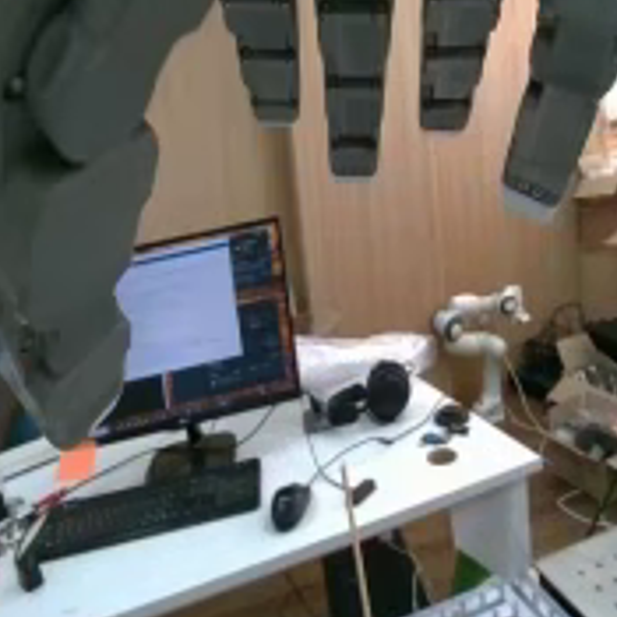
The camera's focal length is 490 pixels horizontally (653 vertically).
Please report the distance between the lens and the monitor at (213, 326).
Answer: 1101 mm
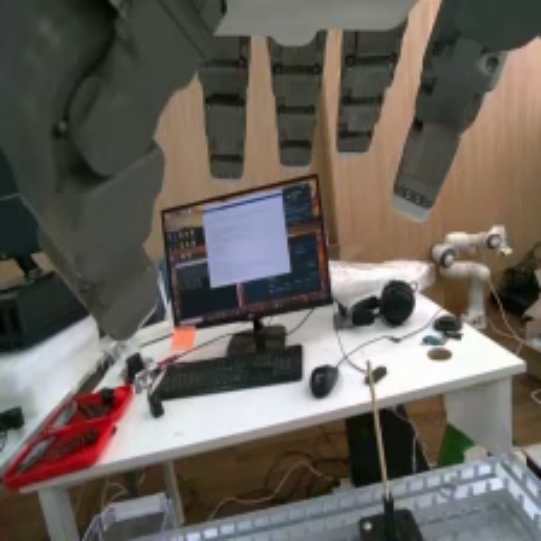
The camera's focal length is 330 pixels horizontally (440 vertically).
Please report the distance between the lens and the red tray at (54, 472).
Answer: 733 mm
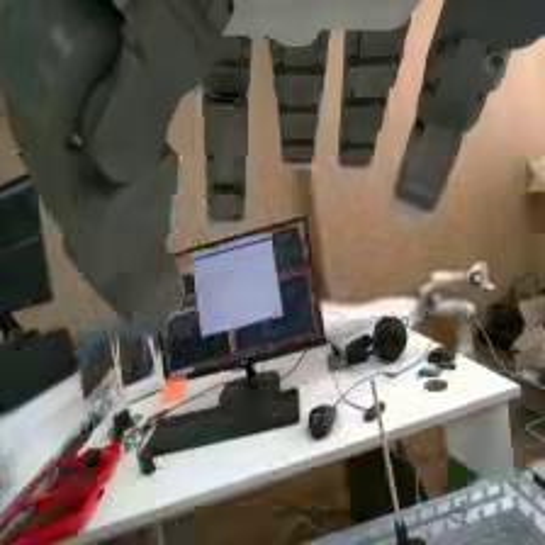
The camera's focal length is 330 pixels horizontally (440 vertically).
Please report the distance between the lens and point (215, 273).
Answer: 1098 mm
